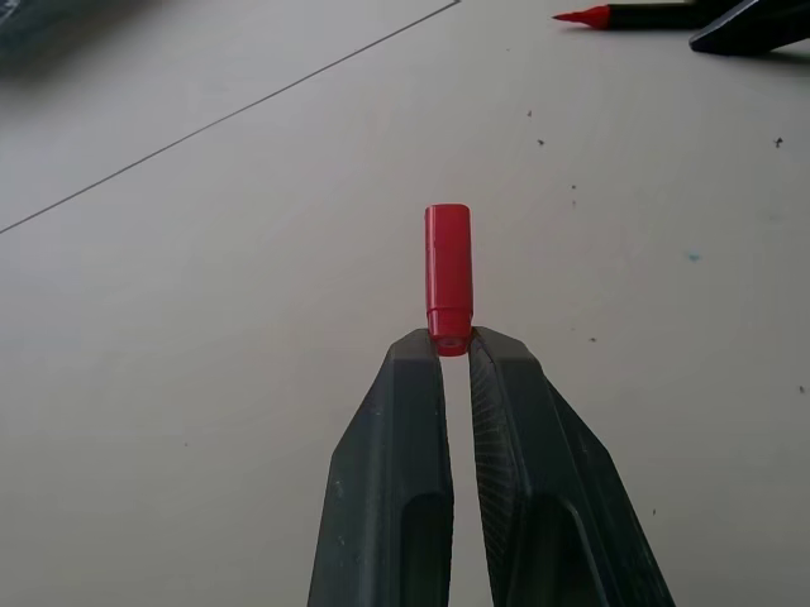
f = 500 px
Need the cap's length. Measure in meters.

0.032 m

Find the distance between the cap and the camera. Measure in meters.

0.101 m

